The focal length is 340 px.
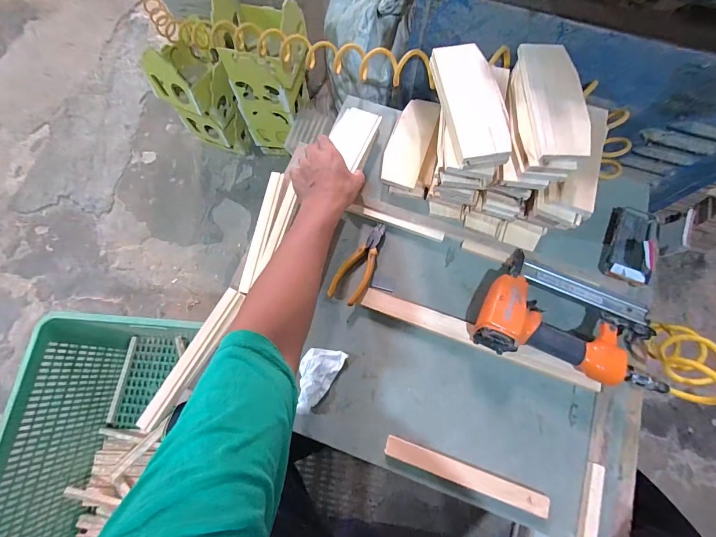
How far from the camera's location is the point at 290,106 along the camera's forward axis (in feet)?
3.06

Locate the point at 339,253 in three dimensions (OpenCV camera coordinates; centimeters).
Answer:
(-3.2, -2.5, 57.7)

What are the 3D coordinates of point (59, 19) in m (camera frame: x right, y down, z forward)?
(-1.216, -1.018, 1.369)

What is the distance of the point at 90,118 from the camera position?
121.2 cm

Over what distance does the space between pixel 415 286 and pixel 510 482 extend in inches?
12.12

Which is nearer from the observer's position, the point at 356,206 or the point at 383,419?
the point at 383,419

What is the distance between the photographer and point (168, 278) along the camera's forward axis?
1067 millimetres

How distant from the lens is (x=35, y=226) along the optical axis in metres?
1.10

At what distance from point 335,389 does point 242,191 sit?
87.2cm

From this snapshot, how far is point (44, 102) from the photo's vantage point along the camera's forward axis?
1212 millimetres

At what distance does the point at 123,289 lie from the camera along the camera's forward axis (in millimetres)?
1046

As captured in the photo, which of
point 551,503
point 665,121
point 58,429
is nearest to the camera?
point 551,503

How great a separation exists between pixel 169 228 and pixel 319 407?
2.904 feet

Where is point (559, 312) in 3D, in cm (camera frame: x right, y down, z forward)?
(33.1, 7.3, 55.1)

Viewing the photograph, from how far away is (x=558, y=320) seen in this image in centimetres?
54.7

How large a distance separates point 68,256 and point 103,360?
0.43m

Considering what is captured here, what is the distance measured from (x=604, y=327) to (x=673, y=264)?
0.87 m

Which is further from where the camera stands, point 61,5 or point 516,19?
point 61,5

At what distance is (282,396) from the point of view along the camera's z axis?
30.0cm

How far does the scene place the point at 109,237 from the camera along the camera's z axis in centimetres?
111.1

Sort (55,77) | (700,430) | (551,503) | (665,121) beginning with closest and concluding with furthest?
1. (551,503)
2. (665,121)
3. (700,430)
4. (55,77)

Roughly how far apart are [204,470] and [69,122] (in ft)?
4.97

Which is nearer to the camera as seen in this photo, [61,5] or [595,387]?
[595,387]
